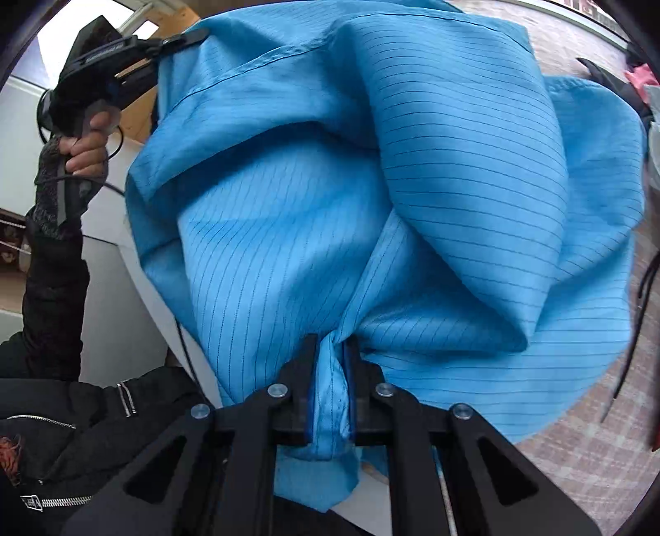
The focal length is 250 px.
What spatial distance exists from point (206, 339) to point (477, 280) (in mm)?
105

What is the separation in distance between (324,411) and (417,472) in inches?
1.67

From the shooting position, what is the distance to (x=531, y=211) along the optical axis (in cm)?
6.4

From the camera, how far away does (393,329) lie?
0.334ft

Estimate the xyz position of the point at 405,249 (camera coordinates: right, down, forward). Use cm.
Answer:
(3.1, -1.0, 10.2)

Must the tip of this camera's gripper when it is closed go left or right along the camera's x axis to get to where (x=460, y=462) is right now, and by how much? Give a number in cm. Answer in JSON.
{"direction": "right", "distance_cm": 3.3}

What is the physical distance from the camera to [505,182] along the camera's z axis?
0.215 ft

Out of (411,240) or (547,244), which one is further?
(411,240)

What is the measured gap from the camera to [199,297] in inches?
3.78

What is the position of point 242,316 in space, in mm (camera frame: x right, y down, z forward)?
(-34, 16, 92)

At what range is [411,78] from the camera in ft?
0.23

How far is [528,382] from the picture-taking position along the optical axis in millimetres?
76

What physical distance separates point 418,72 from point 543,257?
3.27 inches

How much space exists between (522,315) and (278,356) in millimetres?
95

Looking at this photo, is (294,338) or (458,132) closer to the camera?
(458,132)

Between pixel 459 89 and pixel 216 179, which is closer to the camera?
pixel 459 89

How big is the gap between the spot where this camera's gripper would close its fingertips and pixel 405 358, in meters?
0.04

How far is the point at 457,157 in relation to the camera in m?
0.07

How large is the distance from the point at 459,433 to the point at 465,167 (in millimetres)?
82

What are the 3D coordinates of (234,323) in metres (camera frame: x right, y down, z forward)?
(-0.037, 0.019, 0.091)

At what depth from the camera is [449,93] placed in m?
0.07

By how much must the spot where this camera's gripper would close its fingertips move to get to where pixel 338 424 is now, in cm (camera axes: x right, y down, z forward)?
(0.2, 1.5, -5.2)

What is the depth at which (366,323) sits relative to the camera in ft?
0.35
